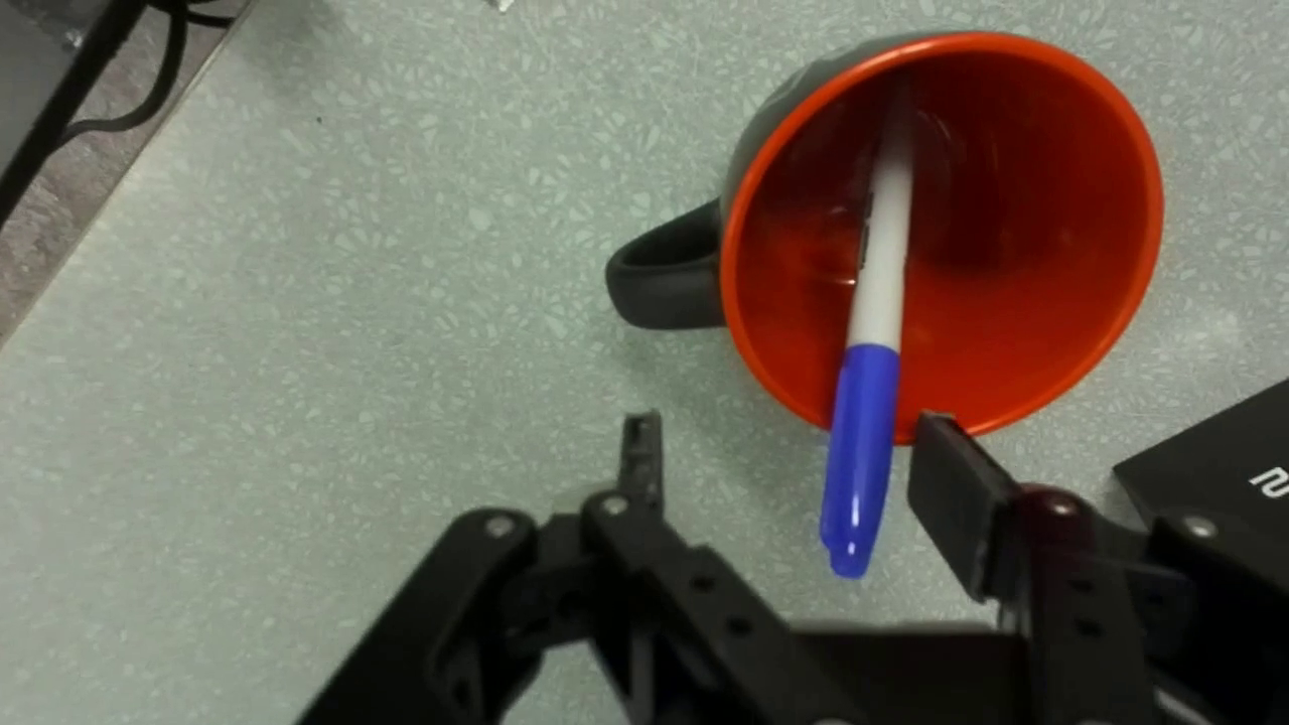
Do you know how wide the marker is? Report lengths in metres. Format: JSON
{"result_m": 0.012}
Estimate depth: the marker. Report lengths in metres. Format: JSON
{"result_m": 0.158}
